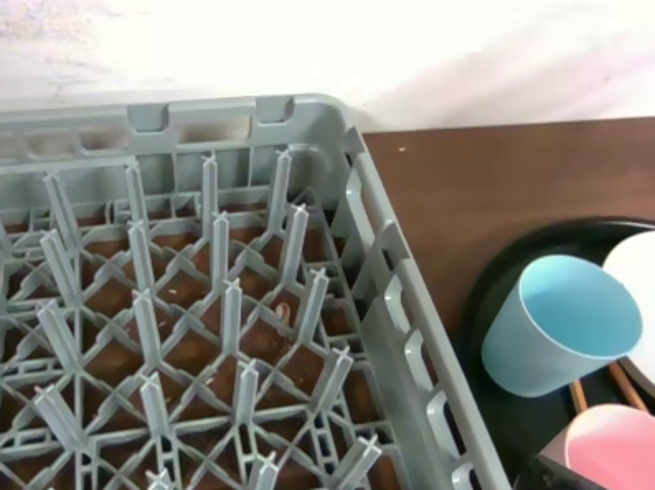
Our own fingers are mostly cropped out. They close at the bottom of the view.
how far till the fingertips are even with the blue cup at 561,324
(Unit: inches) 10.0 in
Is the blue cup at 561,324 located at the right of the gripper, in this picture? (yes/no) Yes
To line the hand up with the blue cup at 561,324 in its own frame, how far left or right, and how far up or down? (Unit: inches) Right: 8.3 in, down: 4.2 in
